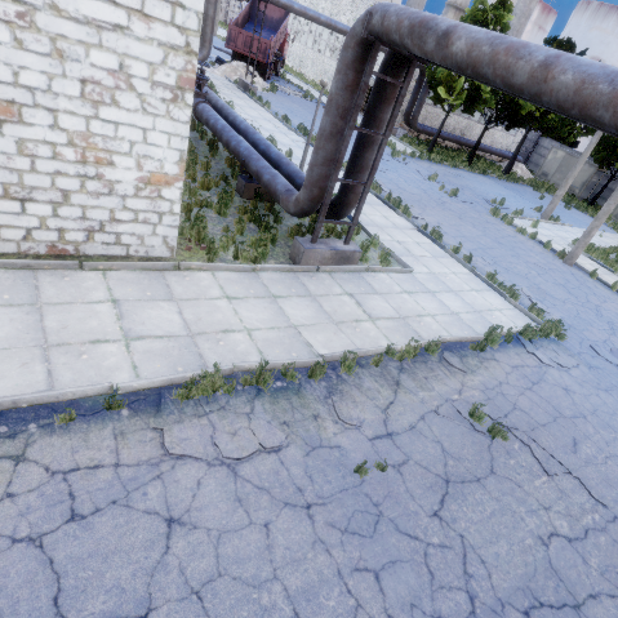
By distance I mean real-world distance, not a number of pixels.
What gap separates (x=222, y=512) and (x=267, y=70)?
36440 mm

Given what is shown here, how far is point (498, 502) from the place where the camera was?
19.2 feet

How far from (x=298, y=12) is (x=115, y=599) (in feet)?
99.2

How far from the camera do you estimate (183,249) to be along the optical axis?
30.8 ft

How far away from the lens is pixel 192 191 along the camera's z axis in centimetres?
1177

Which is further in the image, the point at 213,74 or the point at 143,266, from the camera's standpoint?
the point at 213,74

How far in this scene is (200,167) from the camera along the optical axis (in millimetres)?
14046

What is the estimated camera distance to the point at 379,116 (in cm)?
943

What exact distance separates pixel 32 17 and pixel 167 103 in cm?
184

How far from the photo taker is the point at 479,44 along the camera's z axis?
5970 mm

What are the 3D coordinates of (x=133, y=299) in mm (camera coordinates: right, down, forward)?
(-2974, -118, 7392)

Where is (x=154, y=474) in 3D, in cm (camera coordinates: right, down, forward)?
(-180, 196, 486)

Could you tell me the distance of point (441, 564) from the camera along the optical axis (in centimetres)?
481

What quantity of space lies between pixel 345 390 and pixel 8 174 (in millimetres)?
6238

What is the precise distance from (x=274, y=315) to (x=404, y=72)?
582 cm

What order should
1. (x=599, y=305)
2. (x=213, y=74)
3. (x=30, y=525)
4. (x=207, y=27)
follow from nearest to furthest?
1. (x=30, y=525)
2. (x=599, y=305)
3. (x=207, y=27)
4. (x=213, y=74)

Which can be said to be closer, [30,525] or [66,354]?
[30,525]

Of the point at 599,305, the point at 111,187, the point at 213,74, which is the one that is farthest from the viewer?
the point at 213,74

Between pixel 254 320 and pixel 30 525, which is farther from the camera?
pixel 254 320

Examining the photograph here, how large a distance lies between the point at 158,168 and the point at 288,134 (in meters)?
15.6

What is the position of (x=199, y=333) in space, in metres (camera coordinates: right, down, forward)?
(-1.84, 0.45, 7.20)

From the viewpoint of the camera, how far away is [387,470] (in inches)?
229

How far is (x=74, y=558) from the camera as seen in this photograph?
3945 millimetres
